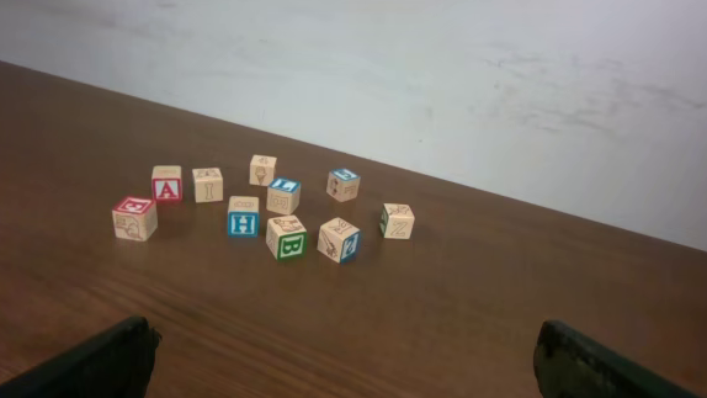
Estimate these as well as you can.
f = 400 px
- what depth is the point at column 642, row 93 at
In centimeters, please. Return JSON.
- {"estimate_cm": 50.2}
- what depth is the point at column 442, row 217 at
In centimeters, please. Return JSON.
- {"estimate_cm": 52.2}
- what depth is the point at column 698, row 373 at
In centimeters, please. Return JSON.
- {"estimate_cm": 35.3}
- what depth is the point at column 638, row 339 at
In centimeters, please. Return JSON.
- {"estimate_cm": 37.8}
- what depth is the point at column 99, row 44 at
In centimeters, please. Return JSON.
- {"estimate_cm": 70.6}
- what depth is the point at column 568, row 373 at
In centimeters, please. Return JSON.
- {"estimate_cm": 8.3}
